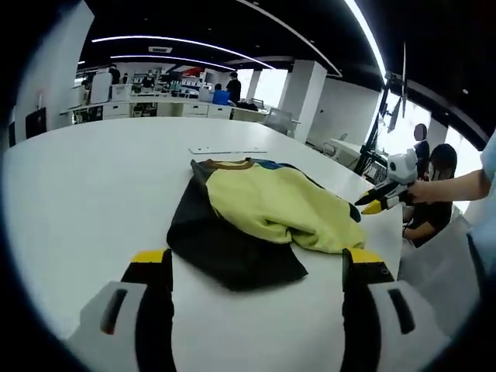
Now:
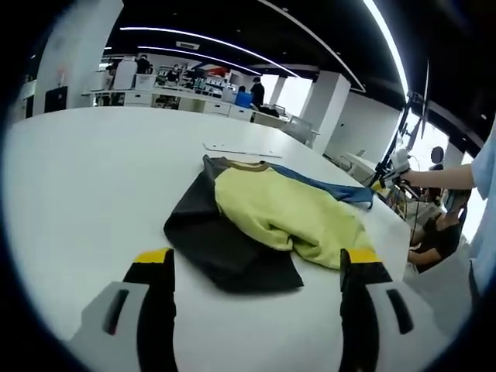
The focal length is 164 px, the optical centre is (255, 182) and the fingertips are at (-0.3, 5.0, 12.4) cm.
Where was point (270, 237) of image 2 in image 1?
[269, 232]
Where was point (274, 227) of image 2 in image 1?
[271, 222]
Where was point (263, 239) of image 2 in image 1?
[262, 235]
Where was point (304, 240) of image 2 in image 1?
[301, 230]
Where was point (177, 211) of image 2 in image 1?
[176, 220]
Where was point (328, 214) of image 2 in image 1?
[321, 202]
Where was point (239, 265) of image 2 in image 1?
[243, 263]
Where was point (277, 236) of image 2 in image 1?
[275, 230]
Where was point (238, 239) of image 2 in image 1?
[238, 238]
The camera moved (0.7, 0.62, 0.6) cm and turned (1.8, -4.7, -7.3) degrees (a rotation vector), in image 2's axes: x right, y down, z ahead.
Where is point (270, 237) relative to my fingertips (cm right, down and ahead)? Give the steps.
Same point in image 1: (269, 232)
Lens distortion: small
With the camera's turn undone = (269, 232) rotated by (-1.8, 4.7, 7.3) degrees = (276, 240)
Shift in x = 276 - 270 = 6 px, too small to triangulate
Depth ~ 19.9 cm
Right of the camera ~ 2.0 cm
Down from the camera ~ 7.0 cm
Offset = (right, down, depth) - fingertips = (2.0, 7.0, 19.9) - (-0.3, 5.0, 12.4) = (2.3, 2.0, 7.5) cm
If I closed now, would that point be between the fingertips? no
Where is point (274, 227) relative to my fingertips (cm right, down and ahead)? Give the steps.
Same point in image 1: (271, 222)
Lens distortion: small
With the camera's turn undone = (271, 222) rotated by (-1.8, 4.7, 7.3) degrees = (279, 231)
Shift in x = 279 - 274 = 5 px, too small to triangulate
Depth ~ 23.0 cm
Right of the camera ~ 2.8 cm
Down from the camera ~ 6.6 cm
Offset = (right, down, depth) - fingertips = (2.8, 6.6, 23.0) - (-0.3, 5.0, 12.4) = (3.1, 1.6, 10.6) cm
If I closed now, would that point be between the fingertips? no
